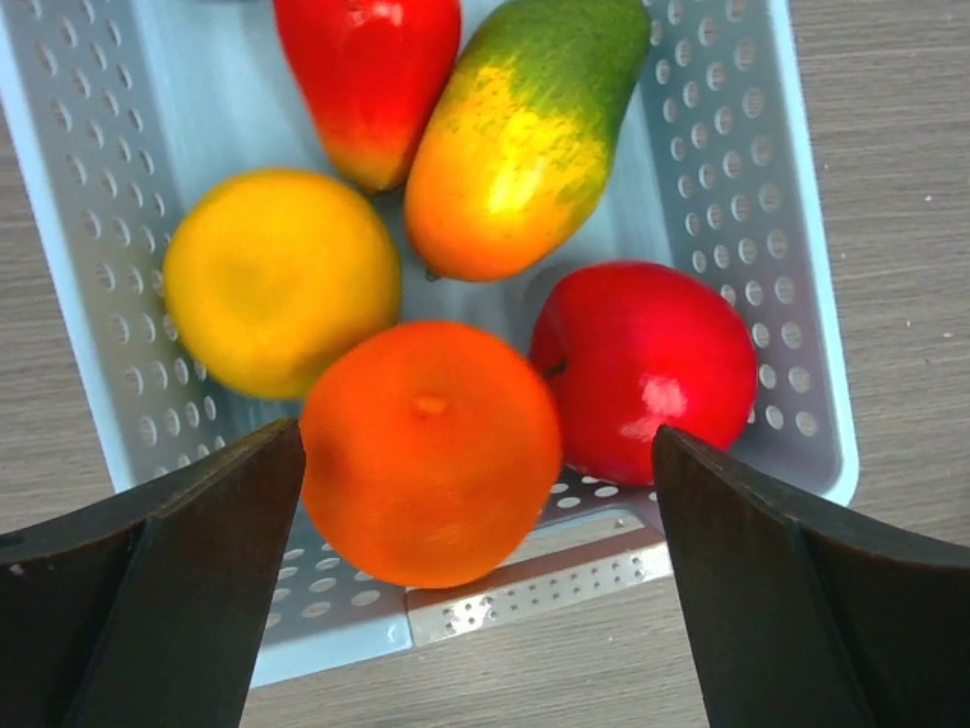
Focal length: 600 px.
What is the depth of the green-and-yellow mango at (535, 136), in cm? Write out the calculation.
True span ≈ 6.0 cm
Edges: (437, 107), (613, 160)
Span in the image = √((613 − 437)² + (160 − 107)²) = 184 px
Depth = focal length × true span / span in the image = 600 × 6.0 / 184 = 19.6 cm
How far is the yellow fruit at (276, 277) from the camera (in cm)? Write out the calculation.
True span ≈ 7.3 cm
Edges: (187, 349), (369, 203)
Span in the image = √((369 − 187)² + (349 − 203)²) = 233 px
Depth = focal length × true span / span in the image = 600 × 7.3 / 233 = 18.8 cm
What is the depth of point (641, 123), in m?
0.25
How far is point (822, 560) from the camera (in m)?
0.07
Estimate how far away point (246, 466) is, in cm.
11.4
